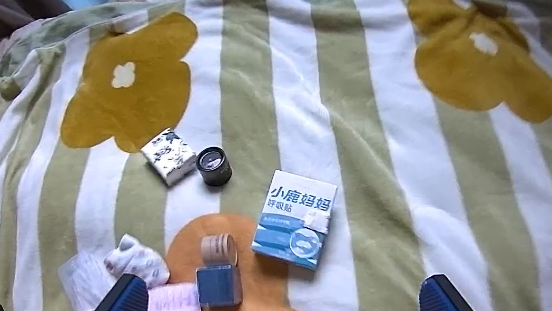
[INFO] the small patterned box at pixel (x=168, y=154) width: 4.9 centimeters
[INFO] the striped flower blanket at pixel (x=499, y=144) camera depth: 32.8 centimeters
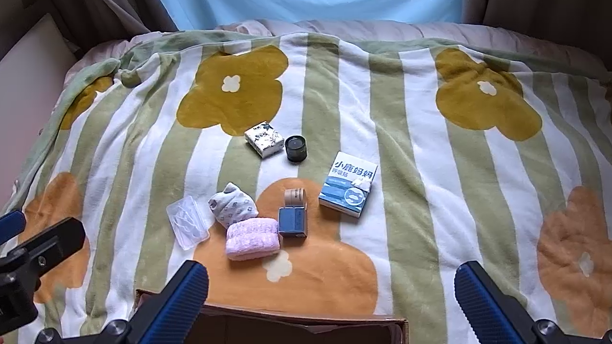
[INFO] the box at pixel (x=346, y=186) width: 6.7 centimeters
[INFO] the box at pixel (x=346, y=186) camera depth: 43.9 centimeters
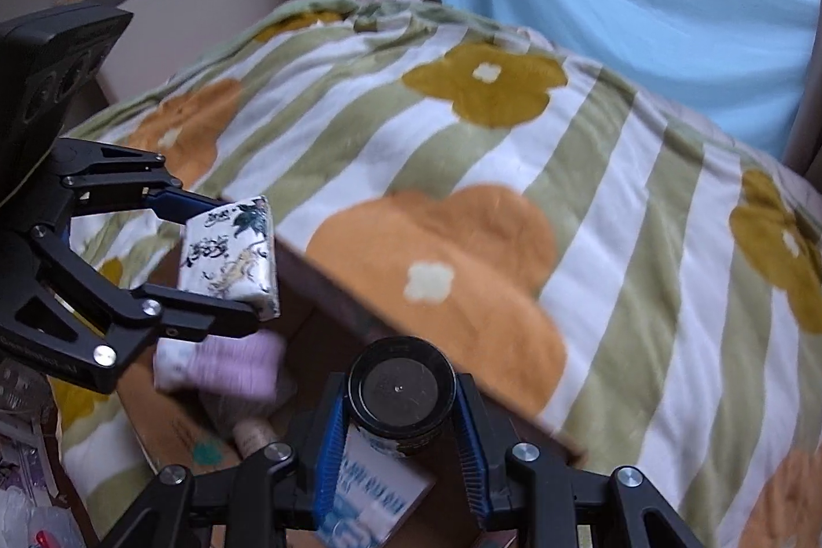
[INFO] the small dark round jar at pixel (x=402, y=382) width: 3.5 centimeters
[INFO] the small dark round jar at pixel (x=402, y=382) camera depth: 11.0 centimeters
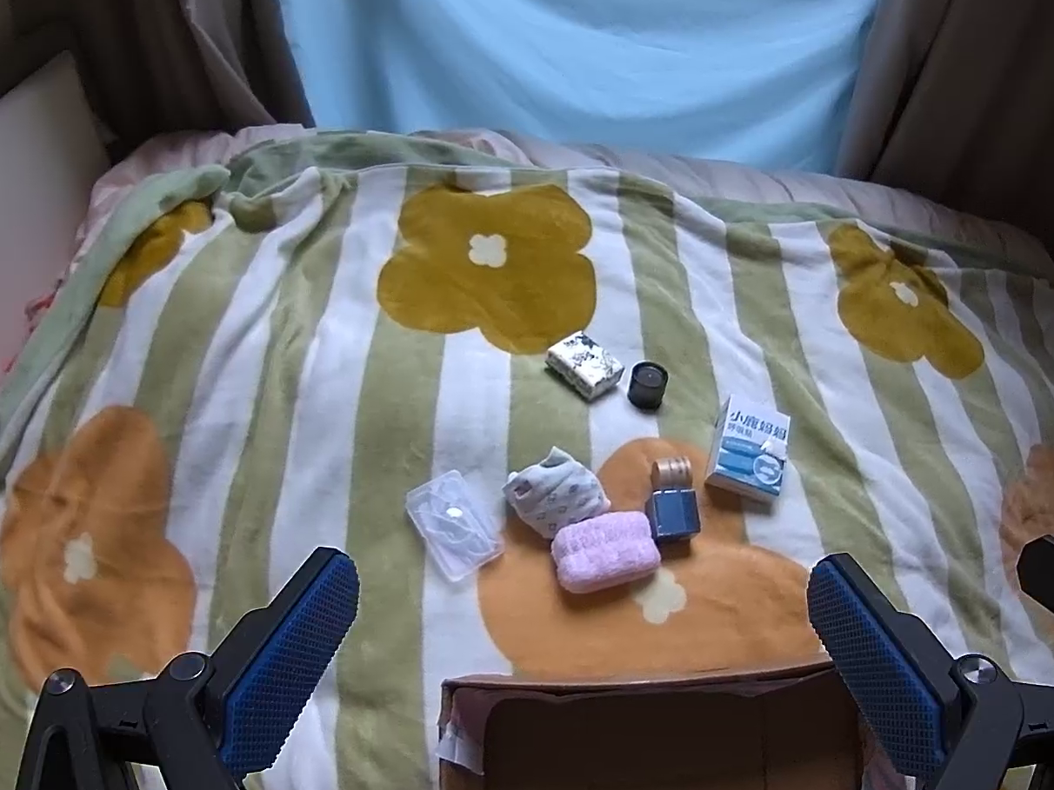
[INFO] the pink towel roll at pixel (x=601, y=552) width: 7.8 centimeters
[INFO] the pink towel roll at pixel (x=601, y=552) camera depth: 39.9 centimeters
